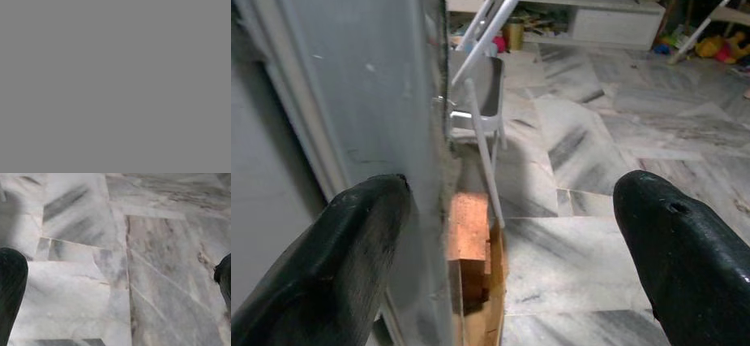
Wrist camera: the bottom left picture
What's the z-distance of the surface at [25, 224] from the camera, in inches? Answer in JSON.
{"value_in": 49.5}
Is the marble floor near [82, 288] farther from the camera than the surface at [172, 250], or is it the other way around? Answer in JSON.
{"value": "surface at [172, 250]"}
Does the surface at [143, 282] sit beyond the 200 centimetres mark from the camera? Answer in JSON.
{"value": false}
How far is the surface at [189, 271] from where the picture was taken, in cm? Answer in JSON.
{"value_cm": 125.9}
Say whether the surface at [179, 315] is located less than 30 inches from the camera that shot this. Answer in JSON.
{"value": false}
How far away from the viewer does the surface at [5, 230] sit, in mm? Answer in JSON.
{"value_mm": 1205}
